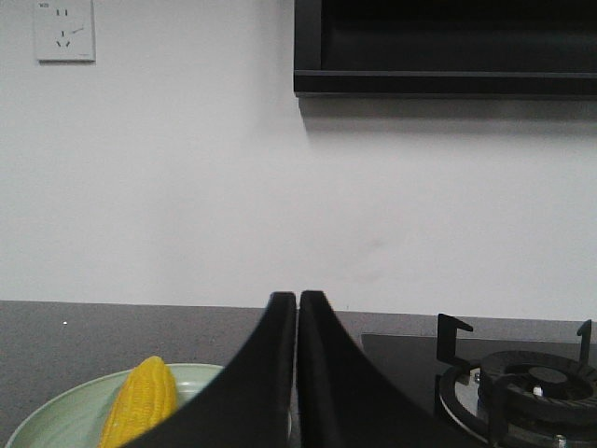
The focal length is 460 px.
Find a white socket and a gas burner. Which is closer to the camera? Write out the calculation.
White socket: pixel (64, 31), depth ≈ 68.3 cm
Gas burner: pixel (532, 383), depth ≈ 41.7 cm
Depths: 41.7 < 68.3
Closer to the camera: gas burner
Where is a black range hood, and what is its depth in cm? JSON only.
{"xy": [448, 48], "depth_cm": 64.9}
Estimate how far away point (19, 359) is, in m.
0.543
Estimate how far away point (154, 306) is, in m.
0.729
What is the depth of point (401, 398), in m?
0.073
